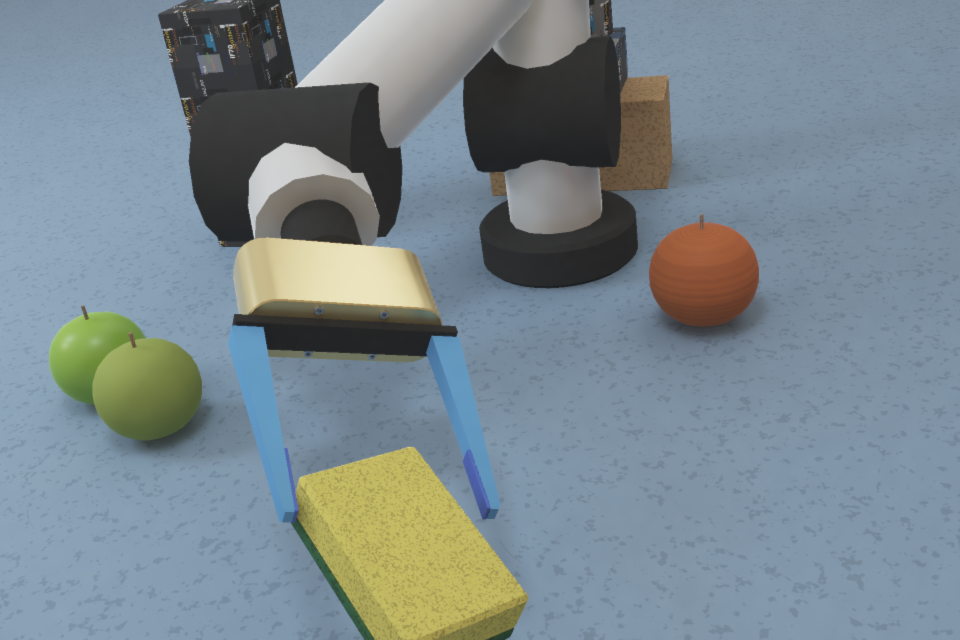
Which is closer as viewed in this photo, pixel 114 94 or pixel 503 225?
pixel 503 225

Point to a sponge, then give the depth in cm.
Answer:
(405, 553), 42.6 cm

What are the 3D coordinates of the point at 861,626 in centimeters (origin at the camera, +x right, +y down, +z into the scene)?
(17.0, 13.7, 47.7)

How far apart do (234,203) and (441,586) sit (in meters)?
0.31

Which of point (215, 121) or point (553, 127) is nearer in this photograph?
point (215, 121)

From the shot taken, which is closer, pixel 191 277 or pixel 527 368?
pixel 527 368

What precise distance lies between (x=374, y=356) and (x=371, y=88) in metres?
0.18

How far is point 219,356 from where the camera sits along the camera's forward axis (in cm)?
78.3

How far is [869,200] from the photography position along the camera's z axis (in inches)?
34.45

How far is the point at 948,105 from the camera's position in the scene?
1046 mm

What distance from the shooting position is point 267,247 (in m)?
0.56

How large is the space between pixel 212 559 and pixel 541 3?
43.2 cm

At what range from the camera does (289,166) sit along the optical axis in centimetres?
60.4

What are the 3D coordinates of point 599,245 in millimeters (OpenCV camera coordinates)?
(89, -55, 795)

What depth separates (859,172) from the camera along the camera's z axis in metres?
0.93

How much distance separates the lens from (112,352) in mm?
678

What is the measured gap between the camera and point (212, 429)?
0.69 m

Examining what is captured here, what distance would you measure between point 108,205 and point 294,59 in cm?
54.4
